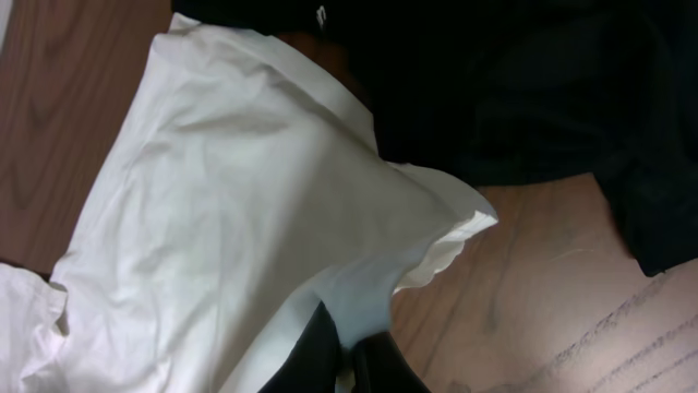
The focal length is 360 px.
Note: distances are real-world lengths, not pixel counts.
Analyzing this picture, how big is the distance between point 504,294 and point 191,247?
0.24 metres

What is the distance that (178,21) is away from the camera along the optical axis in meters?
0.27

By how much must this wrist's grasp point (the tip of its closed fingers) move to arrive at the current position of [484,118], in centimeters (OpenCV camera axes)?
(7.6, -7.6, 9.7)

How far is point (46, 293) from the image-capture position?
376mm

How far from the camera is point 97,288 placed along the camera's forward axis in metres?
0.35

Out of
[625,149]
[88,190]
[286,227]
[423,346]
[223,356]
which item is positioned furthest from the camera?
[88,190]

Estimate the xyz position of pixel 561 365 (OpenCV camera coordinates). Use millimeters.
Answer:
(129, 102, 210)

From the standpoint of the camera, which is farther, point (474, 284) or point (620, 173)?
point (474, 284)

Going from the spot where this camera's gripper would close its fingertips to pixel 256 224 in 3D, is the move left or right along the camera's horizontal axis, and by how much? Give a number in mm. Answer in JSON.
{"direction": "left", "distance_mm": 69}

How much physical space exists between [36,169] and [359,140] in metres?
0.35

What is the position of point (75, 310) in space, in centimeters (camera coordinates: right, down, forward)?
(-28.0, 12.0, 36.3)

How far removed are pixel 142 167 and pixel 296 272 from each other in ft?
0.56

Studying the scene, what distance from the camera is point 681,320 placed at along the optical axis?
0.19 meters

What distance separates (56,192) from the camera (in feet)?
1.18

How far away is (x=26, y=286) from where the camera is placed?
391mm

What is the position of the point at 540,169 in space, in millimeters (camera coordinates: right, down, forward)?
(104, -13, 188)

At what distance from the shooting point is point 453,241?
0.22 m

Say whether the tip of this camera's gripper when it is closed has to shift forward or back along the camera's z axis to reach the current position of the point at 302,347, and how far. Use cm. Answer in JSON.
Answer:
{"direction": "back", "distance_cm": 2.9}

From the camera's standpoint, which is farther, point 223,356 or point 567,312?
point 223,356

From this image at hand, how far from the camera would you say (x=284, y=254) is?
0.27m

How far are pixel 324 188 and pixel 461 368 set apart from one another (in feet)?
0.49

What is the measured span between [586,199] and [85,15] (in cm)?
42.3

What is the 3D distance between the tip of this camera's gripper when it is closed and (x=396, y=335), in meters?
0.17

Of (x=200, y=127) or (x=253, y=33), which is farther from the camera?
(x=200, y=127)

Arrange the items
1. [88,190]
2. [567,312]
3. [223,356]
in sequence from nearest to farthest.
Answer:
[567,312]
[223,356]
[88,190]

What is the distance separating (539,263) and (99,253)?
379 millimetres

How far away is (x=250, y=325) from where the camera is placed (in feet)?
0.94
